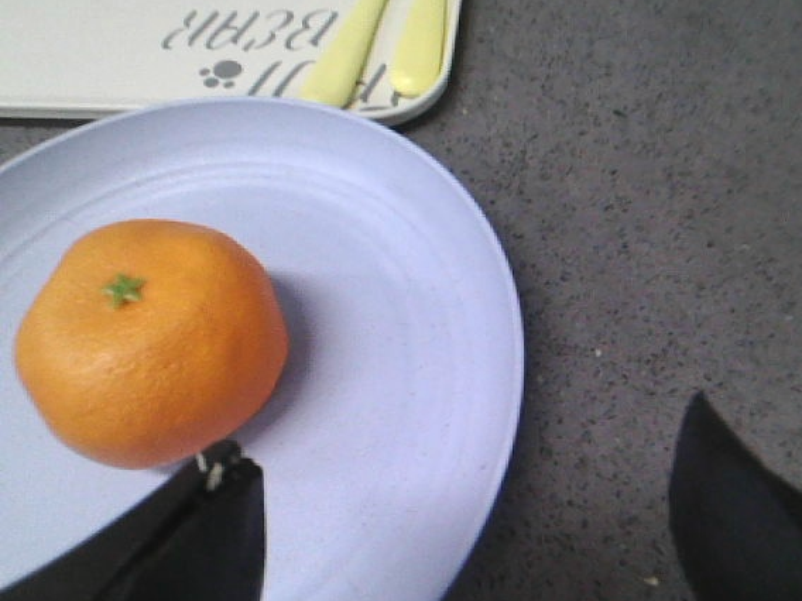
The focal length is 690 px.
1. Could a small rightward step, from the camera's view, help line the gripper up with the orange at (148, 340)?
no
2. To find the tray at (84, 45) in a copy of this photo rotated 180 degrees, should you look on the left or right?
right
